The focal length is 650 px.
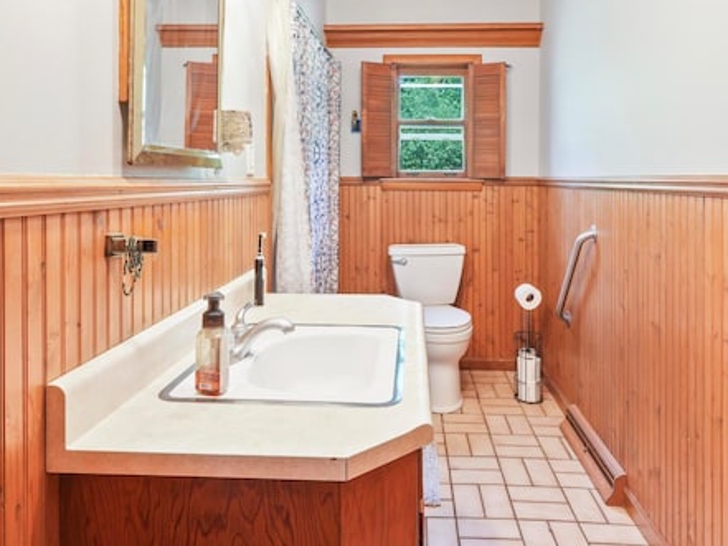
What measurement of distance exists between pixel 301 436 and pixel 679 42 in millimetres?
1711

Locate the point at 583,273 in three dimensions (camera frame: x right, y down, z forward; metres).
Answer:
(1.03, 0.00, 3.02)

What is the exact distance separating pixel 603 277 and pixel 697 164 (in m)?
0.96

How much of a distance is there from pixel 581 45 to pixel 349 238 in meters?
1.78

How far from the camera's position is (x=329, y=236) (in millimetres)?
3399

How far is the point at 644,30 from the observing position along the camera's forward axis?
2.24 meters

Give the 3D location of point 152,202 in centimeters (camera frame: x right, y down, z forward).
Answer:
(-43, -15, 133)

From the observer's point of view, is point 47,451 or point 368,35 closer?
point 47,451

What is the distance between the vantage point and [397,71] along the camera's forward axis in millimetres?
4057

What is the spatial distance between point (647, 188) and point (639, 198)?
10 centimetres

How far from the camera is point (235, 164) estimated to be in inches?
83.3

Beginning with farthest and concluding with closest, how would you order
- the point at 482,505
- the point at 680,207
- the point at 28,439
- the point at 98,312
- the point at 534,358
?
the point at 534,358
the point at 482,505
the point at 680,207
the point at 98,312
the point at 28,439

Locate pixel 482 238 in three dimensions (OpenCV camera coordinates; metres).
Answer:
(0.75, -0.22, 4.06)

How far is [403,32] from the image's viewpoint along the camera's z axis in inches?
158

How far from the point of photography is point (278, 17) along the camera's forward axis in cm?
244

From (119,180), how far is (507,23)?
3.40 m

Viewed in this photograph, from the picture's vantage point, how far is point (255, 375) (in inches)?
61.2

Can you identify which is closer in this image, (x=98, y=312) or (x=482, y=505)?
(x=98, y=312)

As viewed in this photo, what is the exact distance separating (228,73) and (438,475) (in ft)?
5.70

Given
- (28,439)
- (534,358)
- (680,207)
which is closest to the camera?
(28,439)

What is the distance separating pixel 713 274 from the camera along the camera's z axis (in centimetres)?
170

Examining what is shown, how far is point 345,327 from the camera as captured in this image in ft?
5.92

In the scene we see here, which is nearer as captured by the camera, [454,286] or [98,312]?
[98,312]
